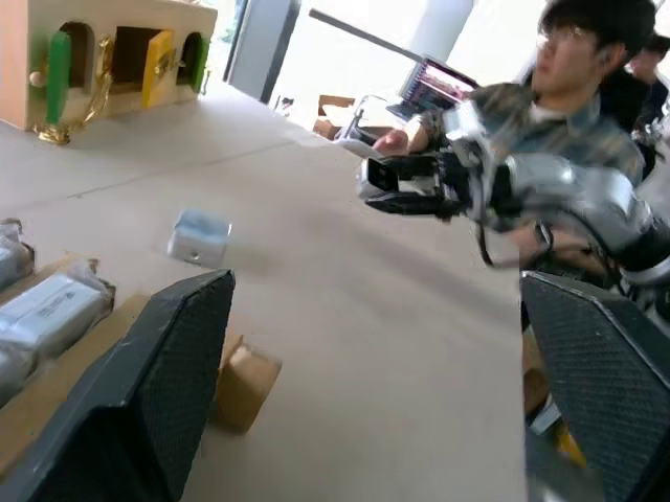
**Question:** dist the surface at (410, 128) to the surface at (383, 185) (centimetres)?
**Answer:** about 80.8 centimetres

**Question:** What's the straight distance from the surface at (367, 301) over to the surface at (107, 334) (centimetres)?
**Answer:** about 22.1 centimetres

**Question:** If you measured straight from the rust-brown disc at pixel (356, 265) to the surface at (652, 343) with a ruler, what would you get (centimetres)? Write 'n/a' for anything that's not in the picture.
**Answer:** n/a

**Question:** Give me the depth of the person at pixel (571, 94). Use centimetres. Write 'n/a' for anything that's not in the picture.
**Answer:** about 92.1 centimetres

